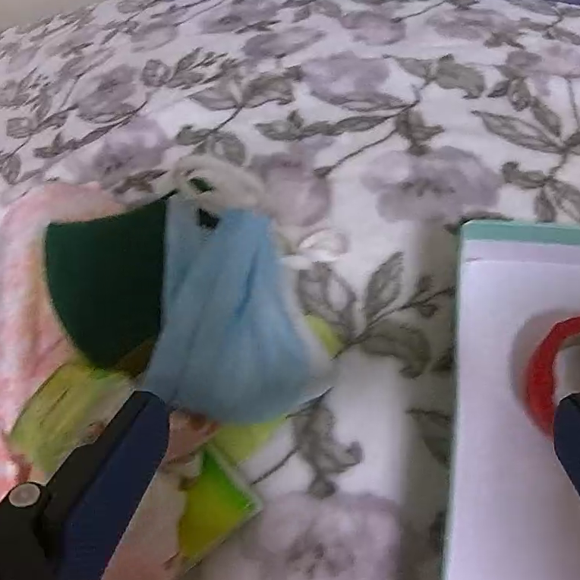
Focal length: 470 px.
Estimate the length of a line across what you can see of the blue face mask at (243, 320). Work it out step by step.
Real size ≈ 8.0 cm
Edge pixels: (227, 422), (261, 215)
Size in the image = √((261 − 227)² + (422 − 215)²) = 210 px
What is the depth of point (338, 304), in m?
0.227
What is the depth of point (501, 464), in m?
0.179
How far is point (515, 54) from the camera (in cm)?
32.0
